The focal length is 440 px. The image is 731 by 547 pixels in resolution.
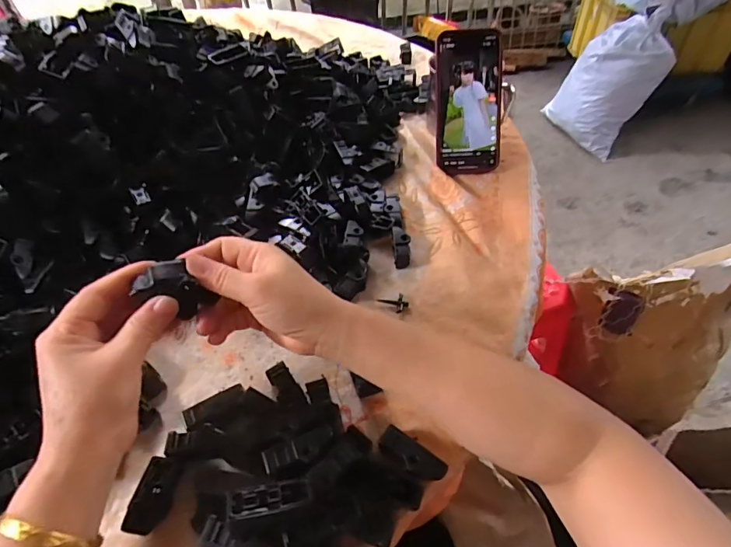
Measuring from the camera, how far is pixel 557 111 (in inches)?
58.17

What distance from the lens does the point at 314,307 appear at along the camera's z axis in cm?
29.7

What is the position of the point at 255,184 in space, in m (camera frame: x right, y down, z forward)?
(-0.116, -0.094, 0.465)

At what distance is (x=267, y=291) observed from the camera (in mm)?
289

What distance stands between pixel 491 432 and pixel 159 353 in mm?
290

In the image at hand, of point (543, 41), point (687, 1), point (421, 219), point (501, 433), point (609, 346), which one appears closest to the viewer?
point (501, 433)

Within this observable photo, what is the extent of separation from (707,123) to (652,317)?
992 mm

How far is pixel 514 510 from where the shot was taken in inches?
19.14

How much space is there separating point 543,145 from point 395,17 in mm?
957

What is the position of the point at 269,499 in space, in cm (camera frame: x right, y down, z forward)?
(-5.8, 13.6, 26.5)

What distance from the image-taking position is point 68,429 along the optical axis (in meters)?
0.25

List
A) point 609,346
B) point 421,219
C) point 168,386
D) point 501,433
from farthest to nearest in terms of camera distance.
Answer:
1. point 609,346
2. point 421,219
3. point 168,386
4. point 501,433

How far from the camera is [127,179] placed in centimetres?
44.1

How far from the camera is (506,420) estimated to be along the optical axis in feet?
0.98

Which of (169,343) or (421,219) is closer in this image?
(169,343)

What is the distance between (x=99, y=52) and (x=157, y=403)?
0.37 metres

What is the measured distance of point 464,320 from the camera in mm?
403

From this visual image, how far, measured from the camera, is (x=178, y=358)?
39.0 cm

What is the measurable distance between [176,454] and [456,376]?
21.0 centimetres

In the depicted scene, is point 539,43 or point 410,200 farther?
point 539,43

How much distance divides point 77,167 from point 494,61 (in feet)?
1.47

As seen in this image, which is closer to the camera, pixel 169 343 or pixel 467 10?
pixel 169 343

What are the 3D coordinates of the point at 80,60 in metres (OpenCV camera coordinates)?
(-0.290, -0.217, 0.448)
